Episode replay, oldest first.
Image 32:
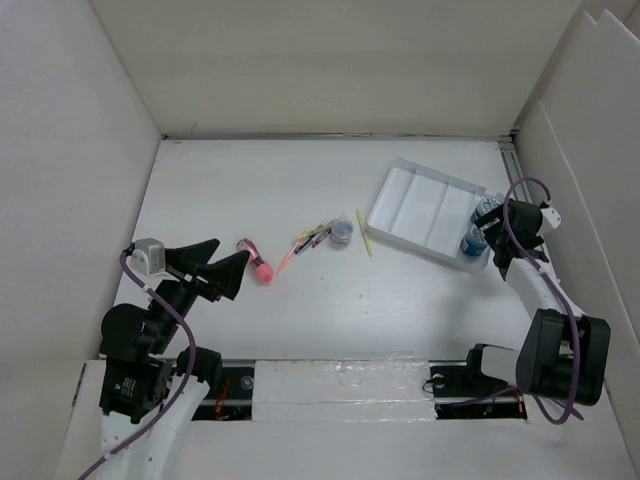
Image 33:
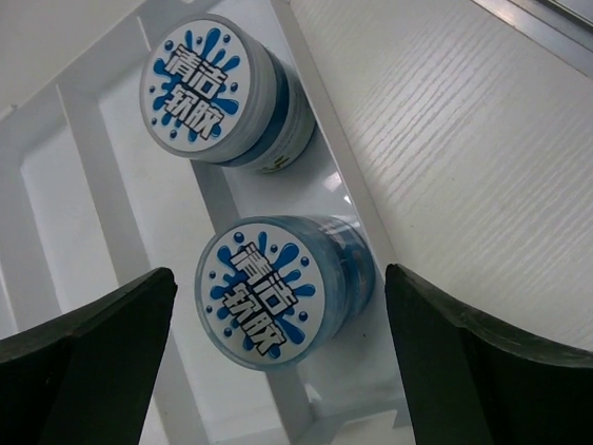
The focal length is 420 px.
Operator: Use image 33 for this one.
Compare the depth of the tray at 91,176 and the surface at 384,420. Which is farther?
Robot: the tray at 91,176
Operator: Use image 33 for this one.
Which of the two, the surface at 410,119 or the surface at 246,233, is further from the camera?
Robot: the surface at 410,119
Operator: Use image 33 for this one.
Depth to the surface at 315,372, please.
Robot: approximately 9.1in
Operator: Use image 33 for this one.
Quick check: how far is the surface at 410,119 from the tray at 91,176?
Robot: approximately 8.1in
